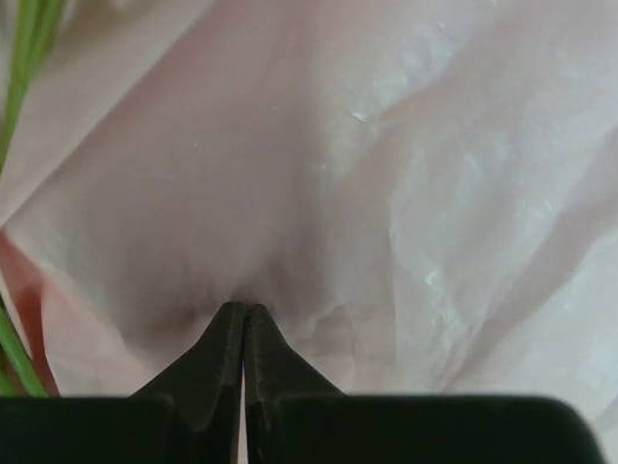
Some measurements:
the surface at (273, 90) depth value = 12.7cm.
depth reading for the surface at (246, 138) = 13.1cm.
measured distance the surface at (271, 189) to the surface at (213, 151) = 1.8cm.
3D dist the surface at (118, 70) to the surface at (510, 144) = 9.8cm.
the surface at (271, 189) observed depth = 13.6cm.
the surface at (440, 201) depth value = 13.7cm.
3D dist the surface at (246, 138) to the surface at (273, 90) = 1.4cm.
